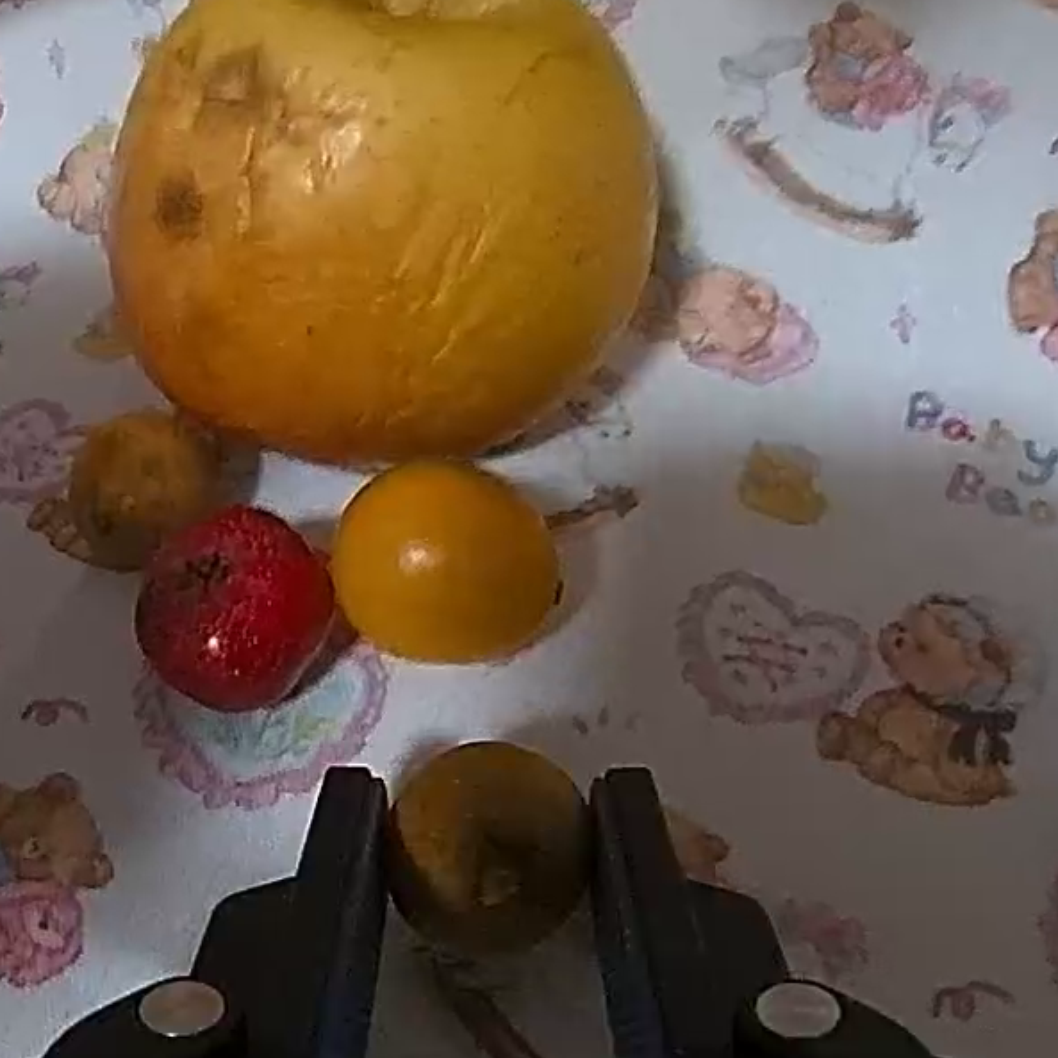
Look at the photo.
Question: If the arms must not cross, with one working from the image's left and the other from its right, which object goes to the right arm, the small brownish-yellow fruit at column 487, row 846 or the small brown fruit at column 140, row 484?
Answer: the small brownish-yellow fruit

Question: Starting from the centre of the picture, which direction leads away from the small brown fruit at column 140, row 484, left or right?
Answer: right

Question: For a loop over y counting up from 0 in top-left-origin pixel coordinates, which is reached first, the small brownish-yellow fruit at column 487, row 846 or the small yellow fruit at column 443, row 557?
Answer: the small yellow fruit

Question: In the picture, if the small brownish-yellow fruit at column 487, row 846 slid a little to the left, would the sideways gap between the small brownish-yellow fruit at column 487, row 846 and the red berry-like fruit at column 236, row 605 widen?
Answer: no

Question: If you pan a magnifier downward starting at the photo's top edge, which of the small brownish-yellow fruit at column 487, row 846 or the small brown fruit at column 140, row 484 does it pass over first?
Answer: the small brown fruit

